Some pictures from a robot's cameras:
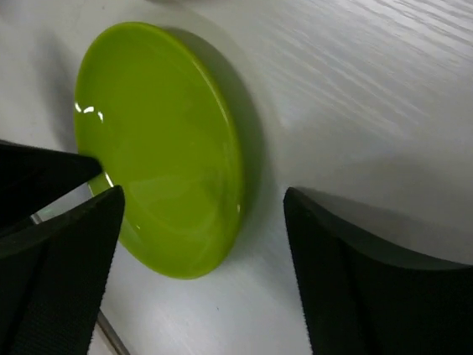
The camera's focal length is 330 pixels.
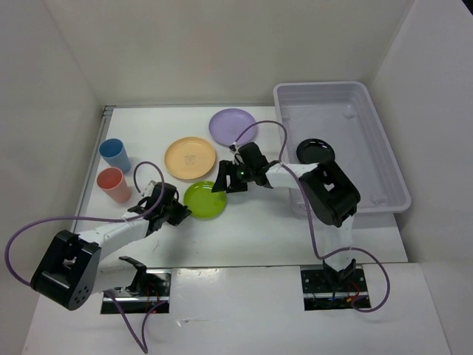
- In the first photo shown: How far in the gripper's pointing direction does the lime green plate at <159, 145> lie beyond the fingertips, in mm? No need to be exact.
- 45 mm.
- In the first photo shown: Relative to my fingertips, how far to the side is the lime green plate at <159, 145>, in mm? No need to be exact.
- Left by 28 mm.
